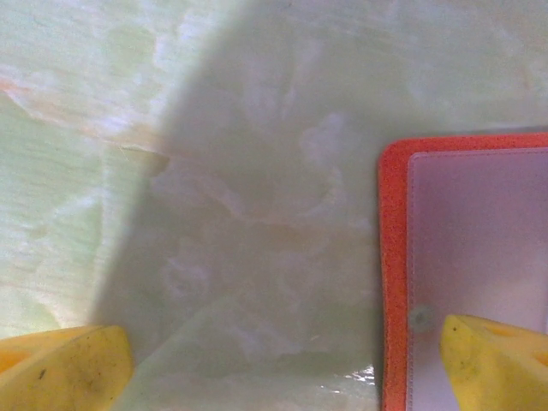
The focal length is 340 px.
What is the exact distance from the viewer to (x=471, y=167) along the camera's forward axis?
3.86 inches

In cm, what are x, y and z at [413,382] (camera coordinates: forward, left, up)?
(10.2, -4.3, -5.4)

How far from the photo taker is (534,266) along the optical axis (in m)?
0.104

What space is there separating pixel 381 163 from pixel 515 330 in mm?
51

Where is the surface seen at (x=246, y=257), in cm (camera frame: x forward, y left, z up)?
(9.2, 0.8, -1.4)

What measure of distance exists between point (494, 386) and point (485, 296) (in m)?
0.037

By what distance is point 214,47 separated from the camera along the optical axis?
8.6cm

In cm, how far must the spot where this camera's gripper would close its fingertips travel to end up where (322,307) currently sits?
1.3

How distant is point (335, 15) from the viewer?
0.089 meters

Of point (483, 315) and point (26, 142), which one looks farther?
point (483, 315)

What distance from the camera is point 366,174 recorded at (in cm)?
9.4

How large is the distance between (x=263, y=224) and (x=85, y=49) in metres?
0.063

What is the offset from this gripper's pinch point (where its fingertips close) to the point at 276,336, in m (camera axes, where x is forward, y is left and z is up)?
(0.000, 0.000, -0.008)

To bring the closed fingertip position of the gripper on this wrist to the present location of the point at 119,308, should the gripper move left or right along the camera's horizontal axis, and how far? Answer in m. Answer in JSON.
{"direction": "left", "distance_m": 0.042}

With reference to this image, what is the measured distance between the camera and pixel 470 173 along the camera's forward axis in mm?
98

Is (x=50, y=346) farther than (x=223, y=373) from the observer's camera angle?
No

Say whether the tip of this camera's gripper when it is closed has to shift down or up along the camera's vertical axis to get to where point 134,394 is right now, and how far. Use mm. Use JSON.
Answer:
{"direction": "down", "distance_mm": 22}

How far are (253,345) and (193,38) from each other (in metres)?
0.084

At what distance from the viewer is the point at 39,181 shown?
0.084 m

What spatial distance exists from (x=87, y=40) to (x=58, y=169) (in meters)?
0.033

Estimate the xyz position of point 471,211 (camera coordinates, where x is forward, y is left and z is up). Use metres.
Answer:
(0.099, -0.059, -0.002)

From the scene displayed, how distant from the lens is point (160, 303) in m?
0.090

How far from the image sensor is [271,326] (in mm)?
95

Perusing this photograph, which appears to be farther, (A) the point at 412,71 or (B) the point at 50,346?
(A) the point at 412,71

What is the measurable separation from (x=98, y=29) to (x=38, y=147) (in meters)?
0.033
